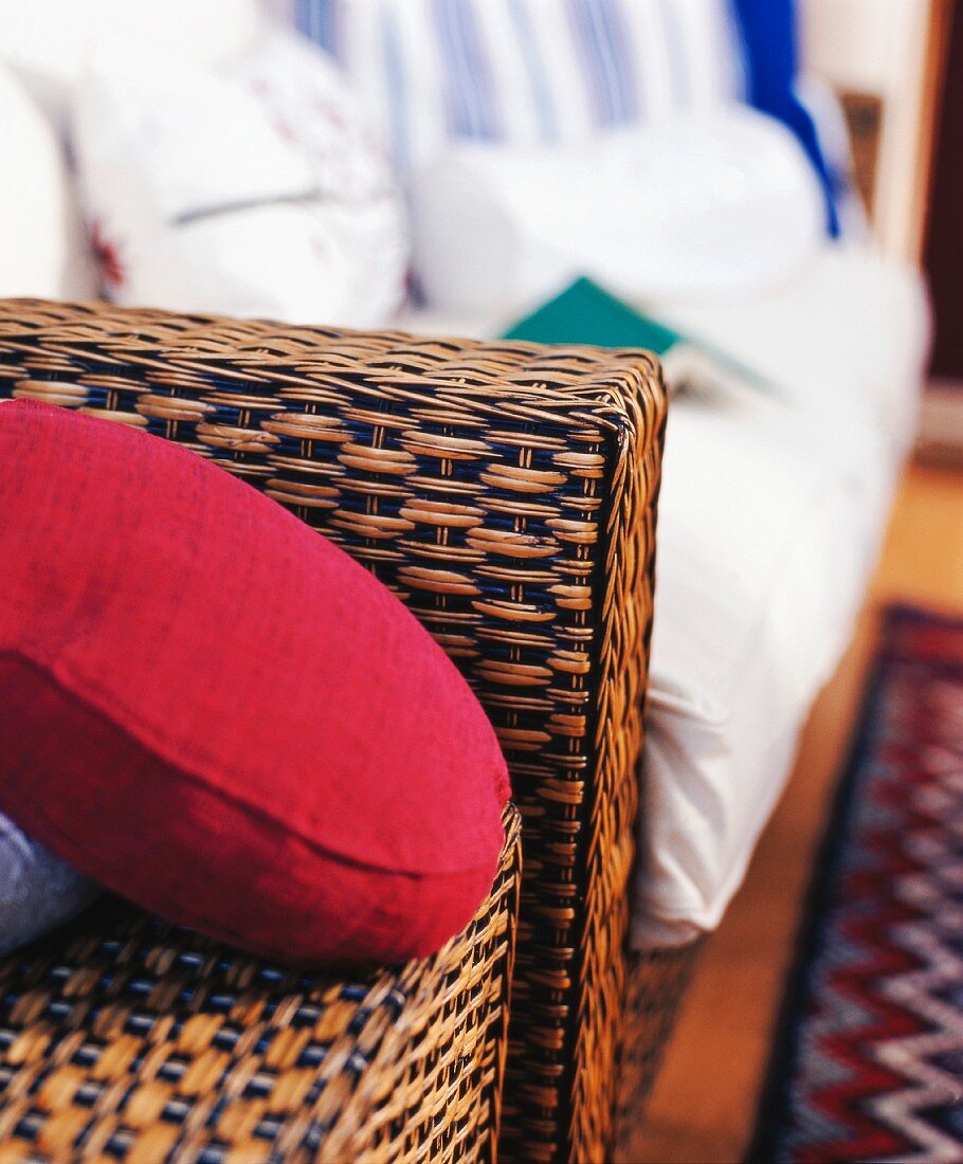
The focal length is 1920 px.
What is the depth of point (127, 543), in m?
1.15
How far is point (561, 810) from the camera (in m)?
1.32
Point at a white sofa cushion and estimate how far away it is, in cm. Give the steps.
Pixel: (619, 213)
Edges: (414, 234), (819, 193)
Size in pixels = √((819 − 414)² + (234 − 193)²) = 407 px
Actual size ≈ 49.9 cm
Distance = focal length × actual size ÷ size in pixels = 1920 × 49.9 ÷ 407 = 235.4 cm
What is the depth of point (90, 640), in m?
1.12
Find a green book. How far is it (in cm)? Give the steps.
Pixel: (635, 332)
Edges: (537, 309), (769, 387)
Size in pixels = √((769 − 537)² + (387 − 309)²) = 245 px
Actual size ≈ 23.1 cm
Distance = focal length × actual size ÷ size in pixels = 1920 × 23.1 ÷ 245 = 181.0 cm
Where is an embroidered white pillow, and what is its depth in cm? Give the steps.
Pixel: (238, 188)
Edges: (74, 112), (405, 266)
Size in pixels = √((405 − 74)² + (266 − 112)²) = 365 px
Actual size ≈ 35.1 cm
Distance = focal length × actual size ÷ size in pixels = 1920 × 35.1 ÷ 365 = 184.6 cm
